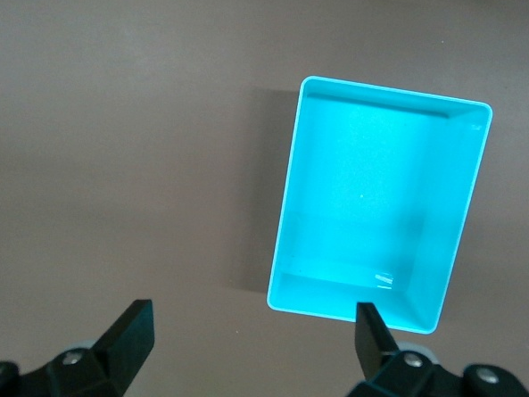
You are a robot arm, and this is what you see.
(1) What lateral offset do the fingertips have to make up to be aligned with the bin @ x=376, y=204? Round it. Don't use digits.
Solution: Right seven inches
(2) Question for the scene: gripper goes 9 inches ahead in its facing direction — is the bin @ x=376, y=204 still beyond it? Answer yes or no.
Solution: Yes
